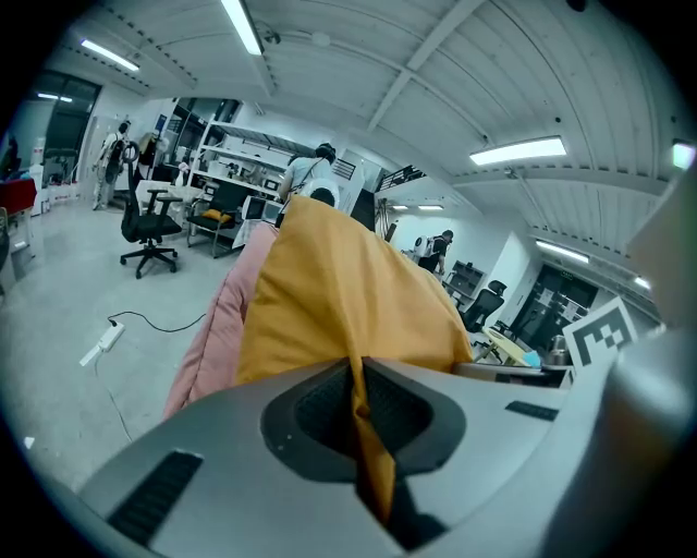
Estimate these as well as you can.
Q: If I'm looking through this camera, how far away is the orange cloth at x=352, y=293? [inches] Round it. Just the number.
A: 5
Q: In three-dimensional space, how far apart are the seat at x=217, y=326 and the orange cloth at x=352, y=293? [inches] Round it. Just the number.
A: 17
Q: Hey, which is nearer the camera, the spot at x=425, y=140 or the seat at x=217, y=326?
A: seat at x=217, y=326
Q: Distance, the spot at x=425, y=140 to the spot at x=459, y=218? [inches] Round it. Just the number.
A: 97
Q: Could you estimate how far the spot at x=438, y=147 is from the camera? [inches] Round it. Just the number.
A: 87
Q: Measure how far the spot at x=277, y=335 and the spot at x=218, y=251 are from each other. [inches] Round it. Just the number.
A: 101
